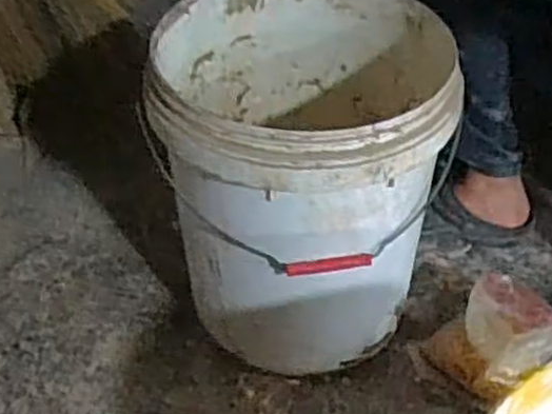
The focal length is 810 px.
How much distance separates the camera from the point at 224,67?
37.94 inches

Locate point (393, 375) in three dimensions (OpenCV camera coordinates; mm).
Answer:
(144, 204, 966)

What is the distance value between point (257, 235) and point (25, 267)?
1.435 ft

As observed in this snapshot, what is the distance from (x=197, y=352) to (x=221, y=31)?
14.76 inches

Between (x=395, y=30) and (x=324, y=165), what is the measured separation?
0.28 m

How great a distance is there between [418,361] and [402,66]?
1.129 ft

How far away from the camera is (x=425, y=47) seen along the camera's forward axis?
880 millimetres

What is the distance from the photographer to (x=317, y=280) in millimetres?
826

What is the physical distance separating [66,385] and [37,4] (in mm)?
556

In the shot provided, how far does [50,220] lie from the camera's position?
3.754ft

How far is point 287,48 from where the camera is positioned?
986mm

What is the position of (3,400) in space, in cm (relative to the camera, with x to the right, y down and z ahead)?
(-30.4, 21.9, 93.6)

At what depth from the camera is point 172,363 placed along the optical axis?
96.6 cm

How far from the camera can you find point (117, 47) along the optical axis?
1.22 m

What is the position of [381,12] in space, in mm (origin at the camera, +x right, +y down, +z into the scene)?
(123, -222, 924)

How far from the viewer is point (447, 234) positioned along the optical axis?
3.662 feet

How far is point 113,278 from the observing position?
1.07 metres

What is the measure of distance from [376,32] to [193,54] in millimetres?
212
